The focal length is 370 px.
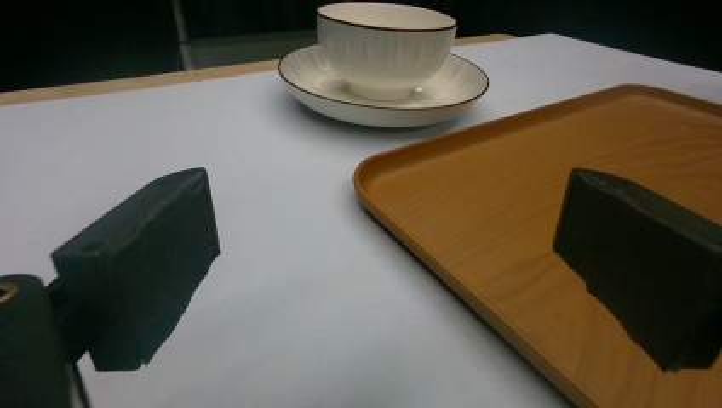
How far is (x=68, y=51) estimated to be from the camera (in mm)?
1342

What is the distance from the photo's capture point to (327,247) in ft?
0.60

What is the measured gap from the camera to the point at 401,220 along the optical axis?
0.650ft

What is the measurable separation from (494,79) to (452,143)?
20.5 cm

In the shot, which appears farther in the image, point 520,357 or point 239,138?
point 239,138

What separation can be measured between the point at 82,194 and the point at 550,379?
0.24 m

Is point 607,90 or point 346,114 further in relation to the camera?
point 607,90

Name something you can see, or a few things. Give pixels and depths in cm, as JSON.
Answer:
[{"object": "bowl", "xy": [387, 45], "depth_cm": 26.4}]

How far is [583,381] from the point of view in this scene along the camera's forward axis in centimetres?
13.1

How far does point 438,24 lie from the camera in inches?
12.64

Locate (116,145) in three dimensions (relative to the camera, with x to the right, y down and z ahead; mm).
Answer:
(-167, -40, 250)

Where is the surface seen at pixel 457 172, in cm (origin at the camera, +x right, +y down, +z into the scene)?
(6.3, -2.1, 24.2)

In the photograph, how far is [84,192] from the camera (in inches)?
8.07

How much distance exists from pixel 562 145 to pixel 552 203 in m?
0.09

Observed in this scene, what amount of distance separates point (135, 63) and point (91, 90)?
1369 millimetres

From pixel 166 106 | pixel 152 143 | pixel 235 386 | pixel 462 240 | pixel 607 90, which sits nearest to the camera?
pixel 235 386

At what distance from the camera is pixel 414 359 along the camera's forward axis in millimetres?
137

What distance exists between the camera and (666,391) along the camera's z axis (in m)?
0.13
